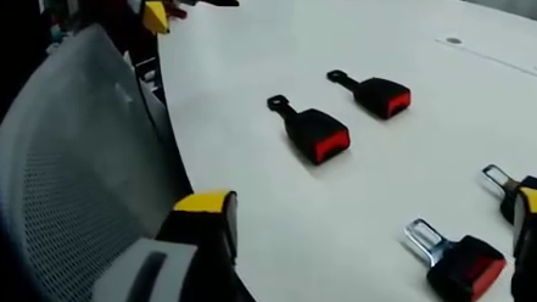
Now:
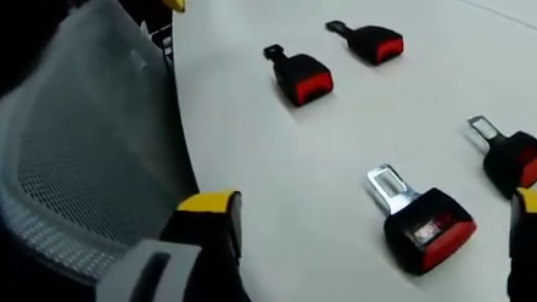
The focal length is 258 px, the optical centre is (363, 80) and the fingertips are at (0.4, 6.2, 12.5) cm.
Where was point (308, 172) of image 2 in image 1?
[341, 231]
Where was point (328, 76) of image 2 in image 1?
[346, 133]
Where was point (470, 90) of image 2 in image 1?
[476, 138]
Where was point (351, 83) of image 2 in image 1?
[364, 138]
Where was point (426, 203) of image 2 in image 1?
[465, 250]
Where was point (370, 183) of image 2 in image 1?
[408, 238]
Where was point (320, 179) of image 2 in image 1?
[355, 237]
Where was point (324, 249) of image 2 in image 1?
[371, 300]
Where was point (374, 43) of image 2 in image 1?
[383, 97]
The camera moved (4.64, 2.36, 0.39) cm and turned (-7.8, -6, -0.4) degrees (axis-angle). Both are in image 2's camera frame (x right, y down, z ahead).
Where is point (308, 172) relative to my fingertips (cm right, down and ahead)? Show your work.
Same point in image 1: (341, 231)
Lens distortion: large, but it has little effect on this depth
Corrected for the turn = (341, 231) rotated by (7.8, 6, 0.4) degrees = (368, 187)
Disparity in x = 368 - 308 = 60 px
Pixels from centre = 368 - 363 = 5 px
Depth = (focal length × move right - pixels from centre × move ahead) / disparity = (258 × 4.64 - 5 × 0.39) / 60 = (1197.12 - 1.95) / 60 = 1195.17 / 60 = 19.9 cm
Right of the camera ≈ -4.5 cm
Down from the camera ≈ 7.6 cm
Offset = (right, down, depth) - fingertips = (-4.5, 7.6, 19.9) - (0.4, 6.2, 12.5) = (-4.9, 1.4, 7.4) cm
Would closing now pinch that exact spot? no
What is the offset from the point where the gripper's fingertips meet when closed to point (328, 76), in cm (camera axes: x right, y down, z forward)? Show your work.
Same point in image 1: (346, 133)
Lens distortion: small
Corrected for the turn = (346, 133) rotated by (7.8, 6, 0.4) degrees = (373, 97)
Disparity in x = 373 - 328 = 45 px
Pixels from centre = 373 - 363 = 10 px
Depth = (focal length × move right - pixels from centre × move ahead) / disparity = (258 × 4.64 - 10 × 0.39) / 45 = (1197.12 - 3.9) / 45 = 1193.22 / 45 = 26.5 cm
Right of the camera = (x - centre x) × depth / focal length = (328 - 363) × 26.5 / 258 = -3.6 cm
Down from the camera = (y - centre y) × depth / focal length = (76 - 80) × 26.5 / 258 = -0.4 cm
Offset = (right, down, depth) - fingertips = (-3.6, -0.4, 26.5) - (0.4, 6.2, 12.5) = (-4.0, -6.6, 14.0) cm
Would closing now pinch that exact spot? no
